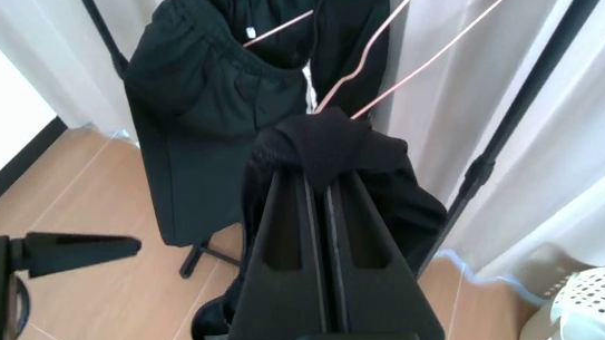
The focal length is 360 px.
Input: Depth of the spot at column 193, row 174 from the viewer, in meters?
Output: 0.64
Input: Does the spot at column 41, row 301 or the spot at column 595, row 178 sit farther from the camera?
Output: spot at column 41, row 301
Input: quick q: the spot at column 27, row 59 farther from cam than the spot at column 563, row 274? Reply YES or NO.
Output: YES.
Input: At what distance from the camera does the spot at column 152, row 323 appear, in meters?
Output: 1.26
Input: For the log: distance between the spot at column 563, row 274 and the spot at column 193, row 174, in meters?
Output: 1.08
Input: What's the depth to the spot at column 448, row 245, in meters?
Output: 1.29
